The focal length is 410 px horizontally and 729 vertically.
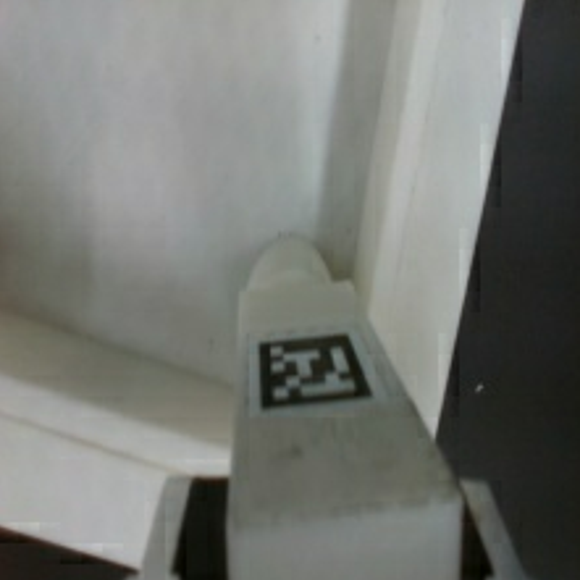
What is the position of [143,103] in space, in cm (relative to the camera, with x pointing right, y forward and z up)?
(-4.7, 13.4, 3.4)

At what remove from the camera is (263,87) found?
0.135 metres

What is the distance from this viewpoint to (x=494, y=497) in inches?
6.49

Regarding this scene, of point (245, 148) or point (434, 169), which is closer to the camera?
point (434, 169)

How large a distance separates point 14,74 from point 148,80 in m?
0.041

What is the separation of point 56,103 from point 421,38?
0.364 feet

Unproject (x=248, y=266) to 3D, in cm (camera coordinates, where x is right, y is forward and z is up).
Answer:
(-1.5, 14.4, 0.5)

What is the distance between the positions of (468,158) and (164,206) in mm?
95

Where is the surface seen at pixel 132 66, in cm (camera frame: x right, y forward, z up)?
(-5.0, 13.2, 4.0)

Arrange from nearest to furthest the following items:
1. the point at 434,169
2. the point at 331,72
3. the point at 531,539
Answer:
the point at 434,169 → the point at 331,72 → the point at 531,539

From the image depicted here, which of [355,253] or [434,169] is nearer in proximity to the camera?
[434,169]

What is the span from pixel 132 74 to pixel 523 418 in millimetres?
158

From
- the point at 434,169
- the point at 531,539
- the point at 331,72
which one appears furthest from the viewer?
the point at 531,539

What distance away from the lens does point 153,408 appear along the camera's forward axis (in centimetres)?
12.7

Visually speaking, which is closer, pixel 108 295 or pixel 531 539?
pixel 108 295

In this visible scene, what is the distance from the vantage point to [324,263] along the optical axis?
0.143 m

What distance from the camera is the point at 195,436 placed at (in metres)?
0.125

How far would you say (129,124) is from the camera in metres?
0.135

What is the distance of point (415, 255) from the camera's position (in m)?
0.118

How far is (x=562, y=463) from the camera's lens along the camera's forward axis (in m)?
0.165

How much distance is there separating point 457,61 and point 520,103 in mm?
46

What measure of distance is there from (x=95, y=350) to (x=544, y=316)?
0.529ft

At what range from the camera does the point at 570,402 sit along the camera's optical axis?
0.161 meters
